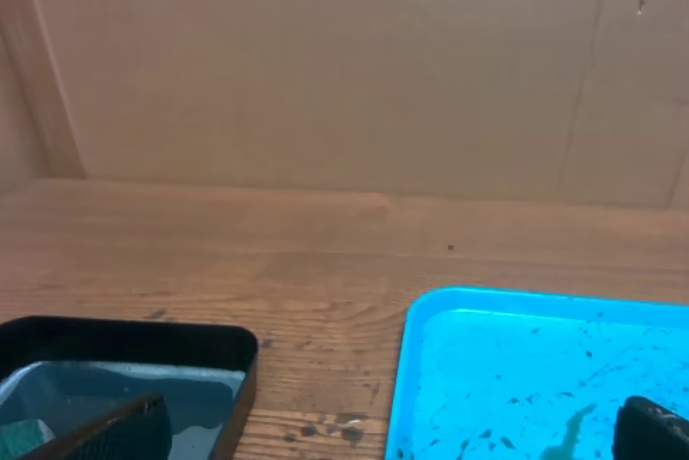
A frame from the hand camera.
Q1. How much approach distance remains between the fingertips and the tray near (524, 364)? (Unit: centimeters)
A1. About 19.6 centimeters.

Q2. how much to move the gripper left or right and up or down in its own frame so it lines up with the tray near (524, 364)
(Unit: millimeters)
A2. Right by 98 millimeters, down by 148 millimeters.

